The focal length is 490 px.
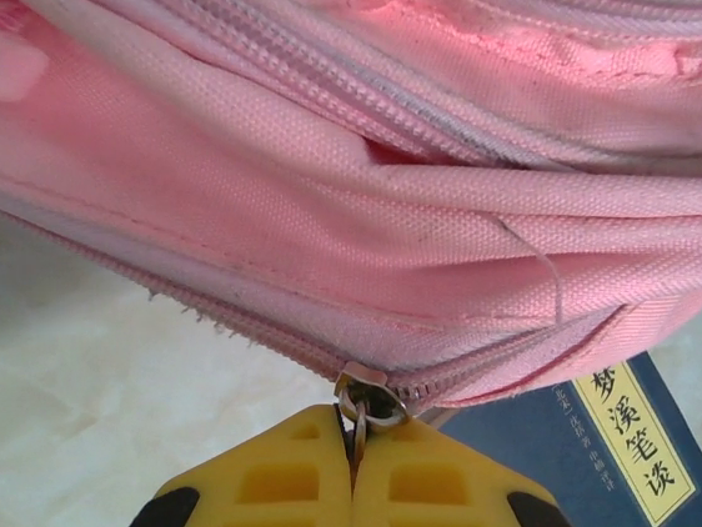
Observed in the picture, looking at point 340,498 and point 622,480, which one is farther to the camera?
point 622,480

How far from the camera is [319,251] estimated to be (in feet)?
0.26

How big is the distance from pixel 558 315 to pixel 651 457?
21.0 centimetres

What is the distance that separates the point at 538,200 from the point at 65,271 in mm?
158

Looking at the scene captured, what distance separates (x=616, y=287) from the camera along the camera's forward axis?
7.5 centimetres

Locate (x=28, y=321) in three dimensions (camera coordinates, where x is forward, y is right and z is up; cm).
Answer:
(16.3, -10.9, -2.0)

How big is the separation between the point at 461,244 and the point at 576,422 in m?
0.18

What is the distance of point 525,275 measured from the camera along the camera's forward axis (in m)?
0.08

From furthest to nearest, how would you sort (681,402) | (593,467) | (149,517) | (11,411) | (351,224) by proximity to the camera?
(681,402) > (593,467) > (11,411) > (351,224) > (149,517)

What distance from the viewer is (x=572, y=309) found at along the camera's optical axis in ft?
0.25

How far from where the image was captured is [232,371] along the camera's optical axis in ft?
0.60

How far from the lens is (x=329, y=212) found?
79mm

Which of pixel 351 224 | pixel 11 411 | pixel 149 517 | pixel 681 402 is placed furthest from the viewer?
pixel 681 402

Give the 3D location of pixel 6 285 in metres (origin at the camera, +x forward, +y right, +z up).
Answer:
(0.162, -0.115, -0.007)

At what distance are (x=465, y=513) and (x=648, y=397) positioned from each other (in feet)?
0.72

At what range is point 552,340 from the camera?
0.08 m

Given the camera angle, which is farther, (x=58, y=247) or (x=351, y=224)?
(x=58, y=247)

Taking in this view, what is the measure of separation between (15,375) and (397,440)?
0.474ft

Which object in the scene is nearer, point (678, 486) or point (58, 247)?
point (58, 247)

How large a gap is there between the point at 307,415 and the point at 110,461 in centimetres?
11.8

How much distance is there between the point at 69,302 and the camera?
0.17 m

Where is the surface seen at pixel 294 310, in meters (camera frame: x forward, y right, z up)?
(0.082, -0.009, -0.008)

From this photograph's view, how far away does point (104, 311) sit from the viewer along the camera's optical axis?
0.17 m
